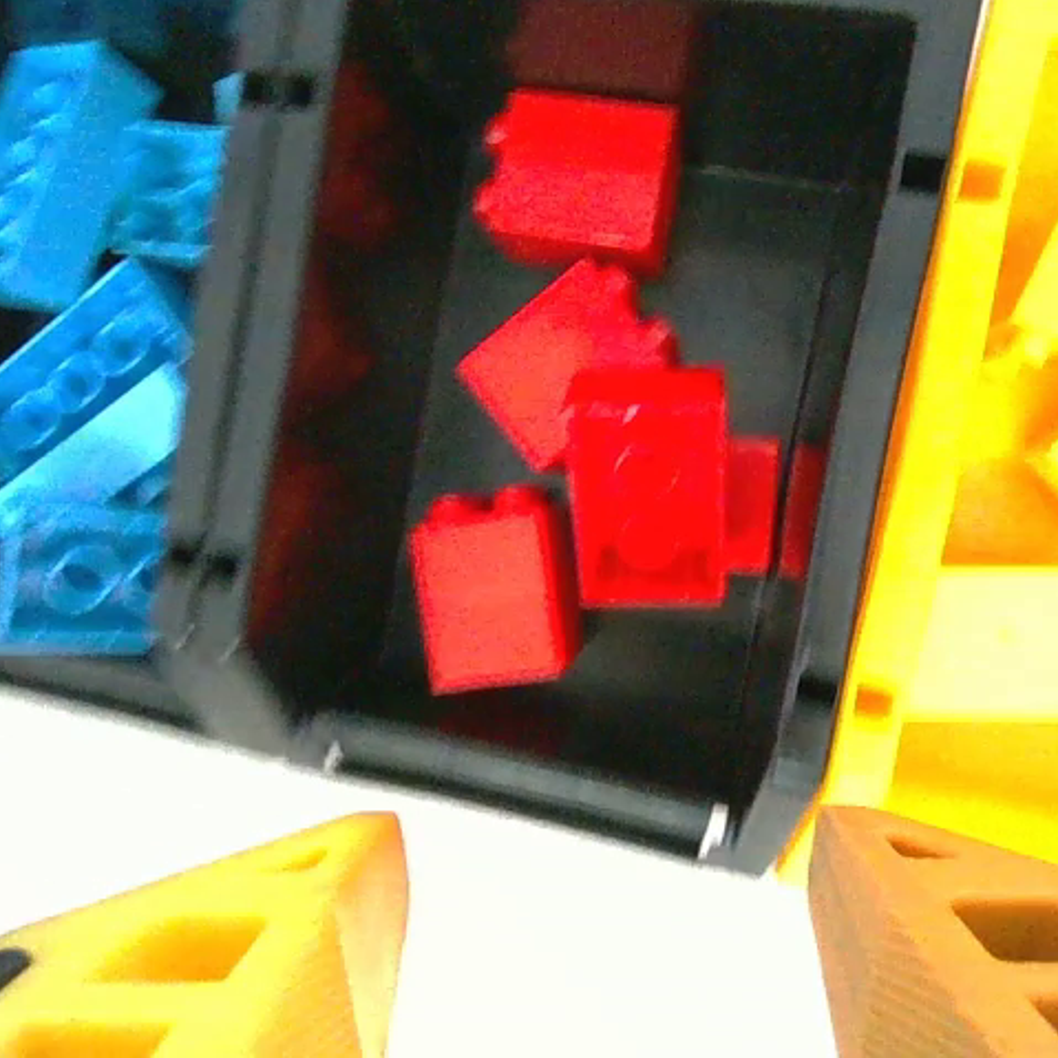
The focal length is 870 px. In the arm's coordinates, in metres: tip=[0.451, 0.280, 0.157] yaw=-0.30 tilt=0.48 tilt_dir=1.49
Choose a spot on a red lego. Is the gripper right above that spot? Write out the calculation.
Red lego: at (648, 451)
Spot straight below the gripper: (660, 669)
Gap right in the image ~ 0.001 m
Gap up in the image ~ 0.052 m
Image right, in the arm's axes = (cos(yaw), sin(yaw)) = (cos(-0.30), sin(-0.30)) = (0.955, -0.296)
Image up, in the arm's axes = (-sin(yaw), cos(yaw)) = (0.296, 0.955)
Move = gap right * image right + gap up * image up = 0.001 * (0.955, -0.296) + 0.052 * (0.296, 0.955) = (0.016, 0.049) m
New position = tip + move = (0.451, 0.280) + (0.016, 0.049) = (0.467, 0.329) m
Length of the move = sqrt(0.016**2 + 0.049**2) = 0.052 m
Lined up (within 0.02 m)? 0.052 >= 0.02, so no
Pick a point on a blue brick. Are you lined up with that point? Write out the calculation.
Blue brick: at (18, 241)
Spot straight below the gripper: (660, 669)
Gap right in the image ~ -0.153 m
Gap up in the image ~ 0.110 m
Image right, in the arm's axes = (cos(yaw), sin(yaw)) = (cos(-0.30), sin(-0.30)) = (0.955, -0.296)
Image up, in the arm's axes = (-sin(yaw), cos(yaw)) = (0.296, 0.955)
Move = gap right * image right + gap up * image up = -0.153 * (0.955, -0.296) + 0.110 * (0.296, 0.955) = (-0.114, 0.150) m
New position = tip + move = (0.451, 0.280) + (-0.114, 0.150) = (0.337, 0.430) m
Length of the move = sqrt((-0.114)**2 + 0.150**2) = 0.188 m
Lined up (within 0.02 m)? 0.188 >= 0.02, so no
